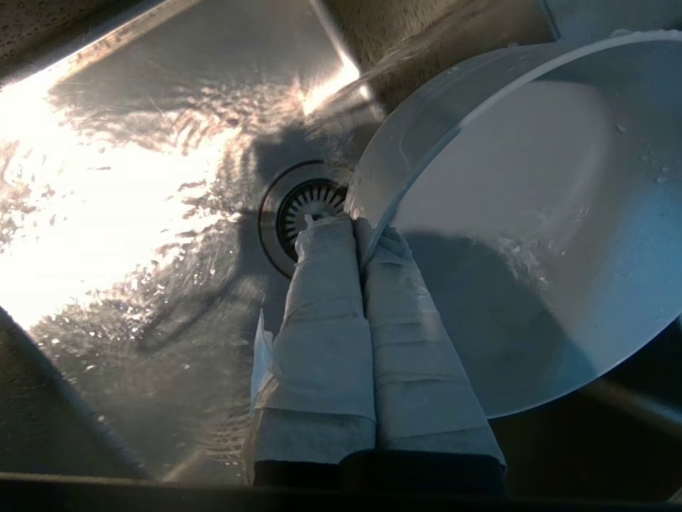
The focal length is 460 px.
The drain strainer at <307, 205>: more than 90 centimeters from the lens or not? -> no
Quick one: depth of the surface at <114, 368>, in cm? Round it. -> 39
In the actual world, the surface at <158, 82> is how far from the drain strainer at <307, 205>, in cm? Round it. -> 17
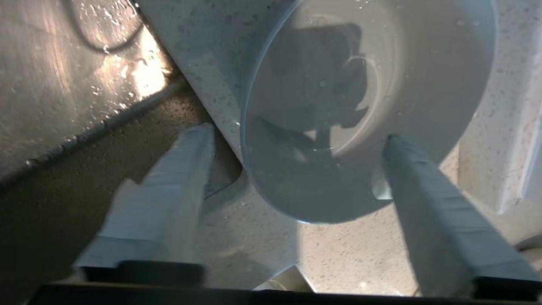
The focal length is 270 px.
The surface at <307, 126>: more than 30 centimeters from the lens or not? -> no
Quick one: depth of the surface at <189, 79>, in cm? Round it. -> 14
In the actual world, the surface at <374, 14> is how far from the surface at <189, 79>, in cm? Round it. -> 11
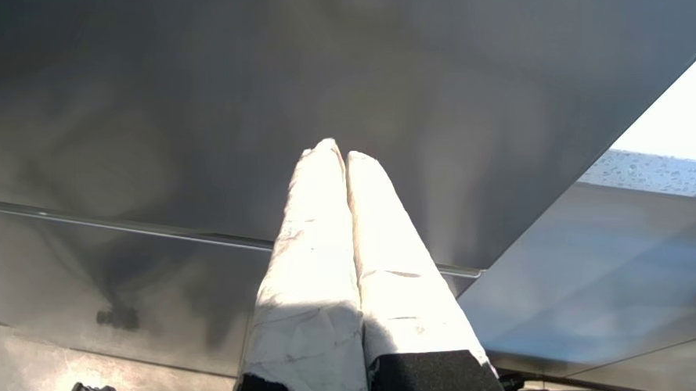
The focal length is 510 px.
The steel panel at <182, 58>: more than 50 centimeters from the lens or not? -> no
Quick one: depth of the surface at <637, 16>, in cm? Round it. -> 19
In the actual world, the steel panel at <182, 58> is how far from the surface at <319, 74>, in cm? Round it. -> 6
